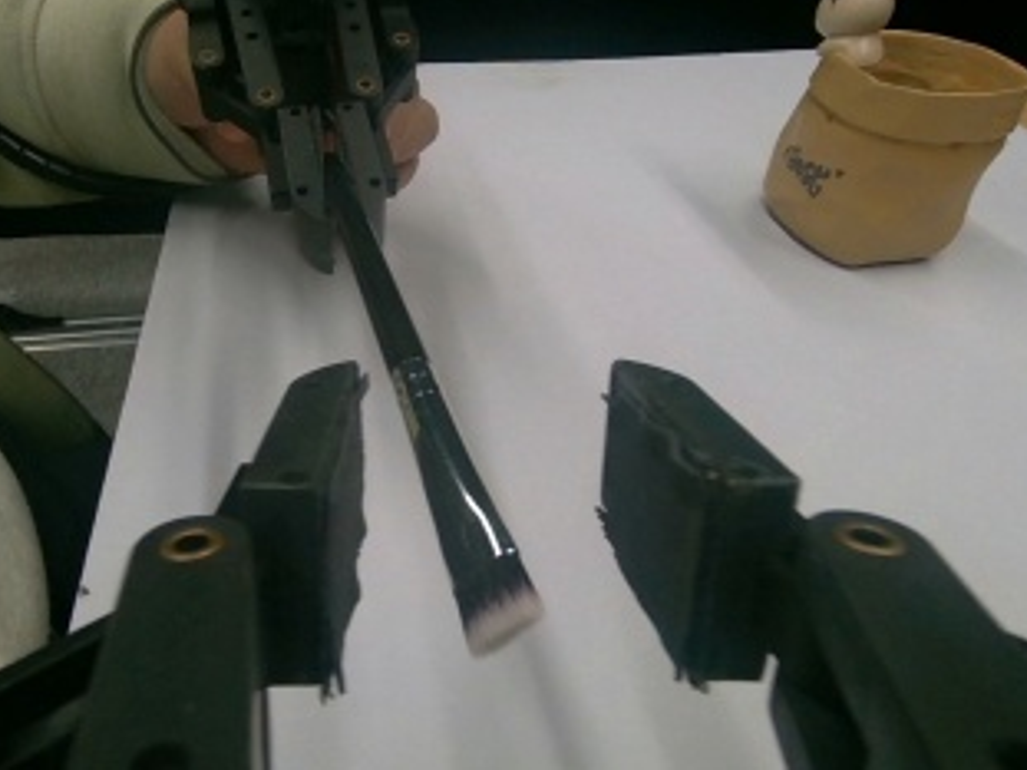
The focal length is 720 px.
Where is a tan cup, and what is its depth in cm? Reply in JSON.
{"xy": [896, 130], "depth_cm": 27.3}
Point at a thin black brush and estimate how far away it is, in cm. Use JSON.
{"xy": [496, 606], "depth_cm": 8.5}
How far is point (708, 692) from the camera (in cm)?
17.2
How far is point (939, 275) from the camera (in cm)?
30.8
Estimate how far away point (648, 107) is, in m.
0.449
